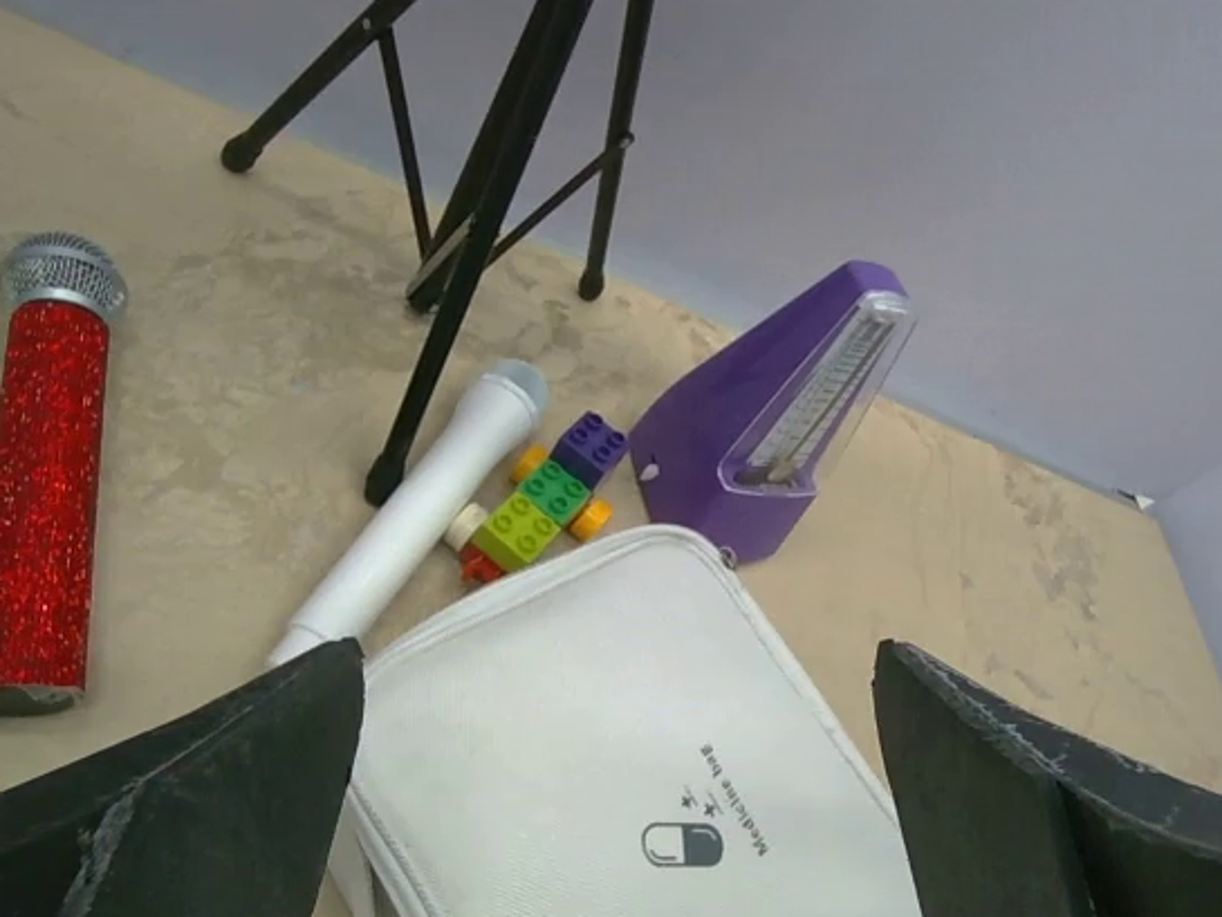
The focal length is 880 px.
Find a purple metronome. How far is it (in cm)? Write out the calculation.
Location: (736, 445)
Edges: (716, 354), (842, 447)
Apparent span = sqrt((842 - 716)**2 + (447 - 354)**2) = 157 px
Actual span ~ 9.5 cm
Distance from the camera = focal length * actual span / apparent span = 880 * 9.5 / 157 = 53.2 cm
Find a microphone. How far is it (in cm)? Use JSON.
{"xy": [25, 664], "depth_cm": 32.2}
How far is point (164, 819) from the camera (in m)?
0.087
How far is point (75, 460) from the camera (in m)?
0.370
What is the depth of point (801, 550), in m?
0.626
